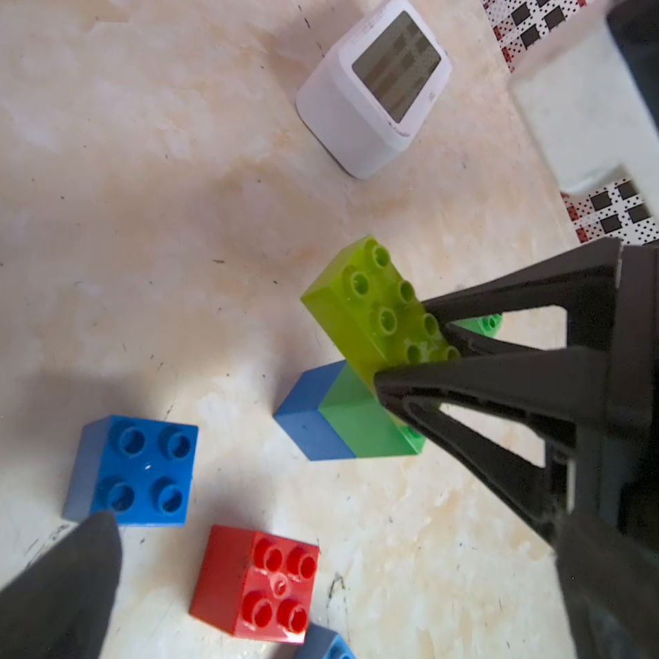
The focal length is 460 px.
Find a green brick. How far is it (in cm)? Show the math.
Pixel: (361, 301)
Opposite edges: (337, 348), (414, 293)
Apparent size = √((414 - 337)² + (348 - 293)²) = 95 px
Physical size ≈ 3.5 cm
Depth = focal length · physical size / apparent size = 460 · 3.5 / 95 = 16.9 cm
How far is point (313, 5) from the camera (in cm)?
36.1
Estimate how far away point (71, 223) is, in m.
0.201
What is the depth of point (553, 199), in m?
0.557
